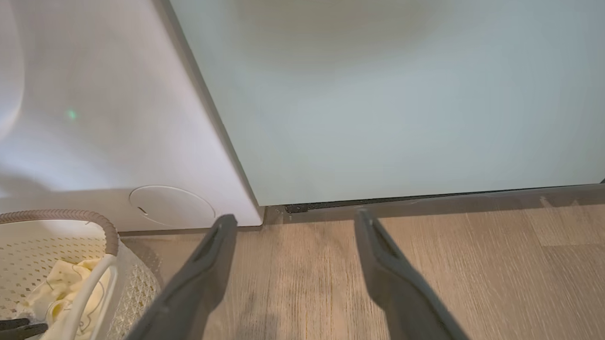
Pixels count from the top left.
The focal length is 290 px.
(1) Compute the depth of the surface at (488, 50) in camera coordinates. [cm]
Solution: ~22 centimetres.
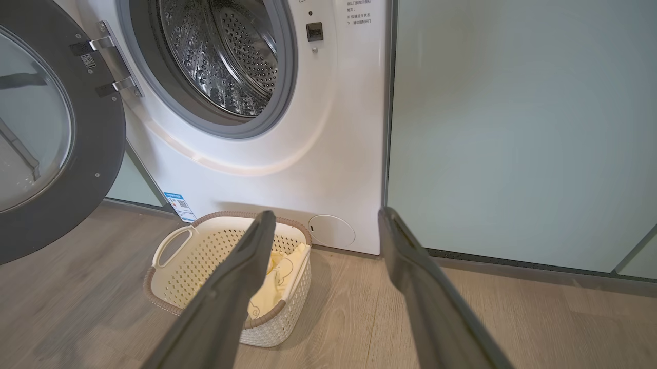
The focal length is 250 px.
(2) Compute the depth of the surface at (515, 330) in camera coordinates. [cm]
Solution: ~46 centimetres.
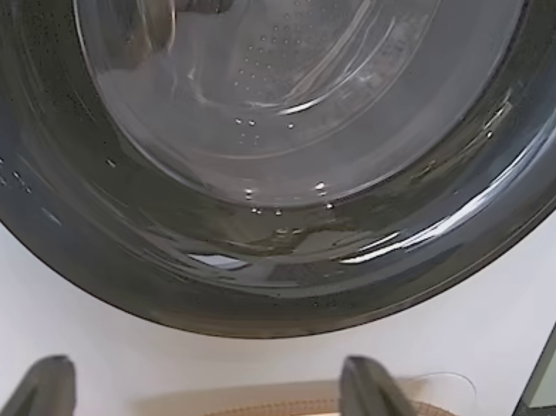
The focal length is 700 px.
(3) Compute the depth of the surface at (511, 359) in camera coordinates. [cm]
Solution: ~70 centimetres.
